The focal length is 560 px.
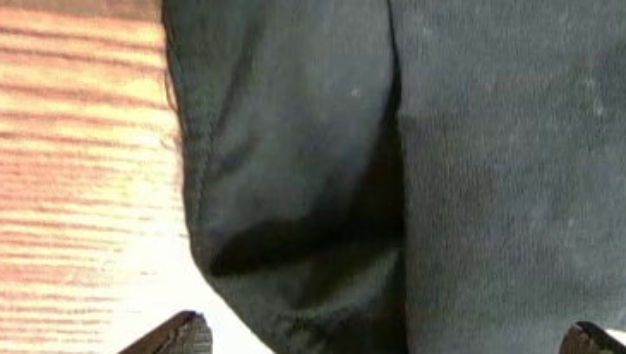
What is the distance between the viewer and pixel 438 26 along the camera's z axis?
0.151 meters

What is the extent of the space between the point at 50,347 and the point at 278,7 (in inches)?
4.76

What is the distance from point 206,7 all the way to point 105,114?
39mm

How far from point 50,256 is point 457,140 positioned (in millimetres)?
120

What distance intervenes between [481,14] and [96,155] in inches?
4.44

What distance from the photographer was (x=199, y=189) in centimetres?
16.1

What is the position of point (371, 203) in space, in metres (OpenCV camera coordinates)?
(0.018, 0.008, 0.165)

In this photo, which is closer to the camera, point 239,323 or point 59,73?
point 59,73

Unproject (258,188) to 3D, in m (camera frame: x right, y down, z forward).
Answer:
(-0.015, 0.003, 0.162)

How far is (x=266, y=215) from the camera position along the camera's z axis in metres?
0.165

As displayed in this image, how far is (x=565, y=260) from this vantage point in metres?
0.165

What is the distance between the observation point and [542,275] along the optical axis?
16.5 cm

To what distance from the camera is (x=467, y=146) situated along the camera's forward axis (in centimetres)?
15.9

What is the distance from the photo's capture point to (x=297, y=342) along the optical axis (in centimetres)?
17.1

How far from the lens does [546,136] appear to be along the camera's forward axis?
15.9cm

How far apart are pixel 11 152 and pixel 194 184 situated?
0.156 ft

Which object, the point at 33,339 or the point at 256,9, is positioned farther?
the point at 33,339

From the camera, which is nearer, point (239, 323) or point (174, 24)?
point (174, 24)

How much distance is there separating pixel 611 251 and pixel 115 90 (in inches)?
6.03

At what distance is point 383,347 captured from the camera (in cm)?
17.2

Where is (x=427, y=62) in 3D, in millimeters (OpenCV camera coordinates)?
(33, -32, 154)
